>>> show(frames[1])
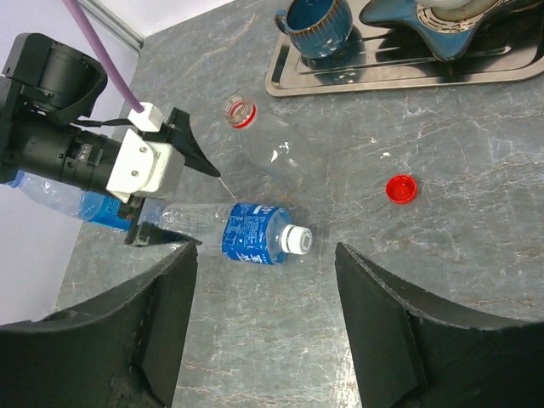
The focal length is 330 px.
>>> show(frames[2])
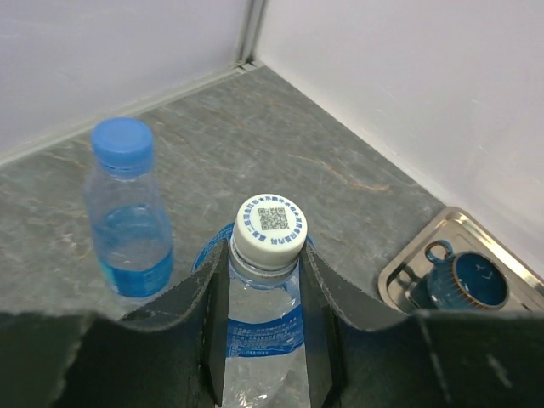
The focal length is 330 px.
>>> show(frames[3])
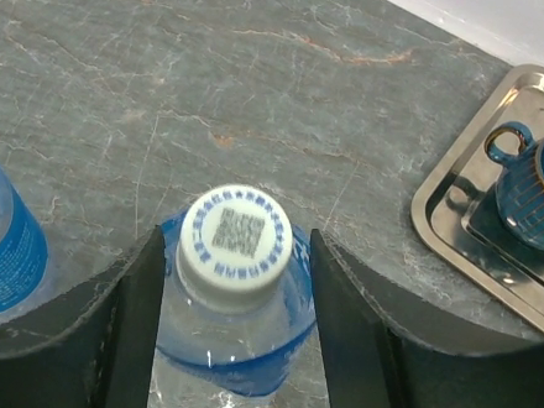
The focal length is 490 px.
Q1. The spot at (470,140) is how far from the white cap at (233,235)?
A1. 35.2 cm.

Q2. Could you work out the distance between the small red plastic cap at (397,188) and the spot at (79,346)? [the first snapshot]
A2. 34.1 cm.

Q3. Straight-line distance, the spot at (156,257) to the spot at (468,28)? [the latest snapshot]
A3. 49.5 cm.

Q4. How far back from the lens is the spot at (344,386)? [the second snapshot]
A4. 6.7 cm.

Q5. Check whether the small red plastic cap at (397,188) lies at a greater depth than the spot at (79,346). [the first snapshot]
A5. Yes.

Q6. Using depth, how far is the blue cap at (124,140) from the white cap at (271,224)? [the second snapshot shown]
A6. 10.3 cm.

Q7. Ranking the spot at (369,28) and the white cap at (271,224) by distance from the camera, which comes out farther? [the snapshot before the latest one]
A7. The spot at (369,28).

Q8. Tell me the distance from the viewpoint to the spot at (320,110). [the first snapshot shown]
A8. 44.3 cm.

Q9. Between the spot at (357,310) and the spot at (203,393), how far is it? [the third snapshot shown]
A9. 23.2 cm.

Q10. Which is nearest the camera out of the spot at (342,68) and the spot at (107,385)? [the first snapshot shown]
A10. The spot at (107,385).

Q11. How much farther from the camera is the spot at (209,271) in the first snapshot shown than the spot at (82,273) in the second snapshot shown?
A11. 11.2 cm.

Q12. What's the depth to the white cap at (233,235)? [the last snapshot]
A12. 12.6 cm.

